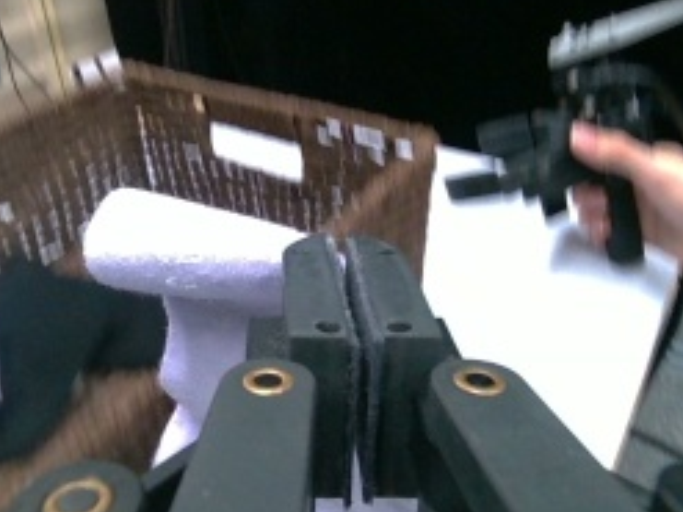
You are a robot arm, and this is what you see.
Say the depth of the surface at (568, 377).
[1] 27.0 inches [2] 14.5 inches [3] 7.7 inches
2
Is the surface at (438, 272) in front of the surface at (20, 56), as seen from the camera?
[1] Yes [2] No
1
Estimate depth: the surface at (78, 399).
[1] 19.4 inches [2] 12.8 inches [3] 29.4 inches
2
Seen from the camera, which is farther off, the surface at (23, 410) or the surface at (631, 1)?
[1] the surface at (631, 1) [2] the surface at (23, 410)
1
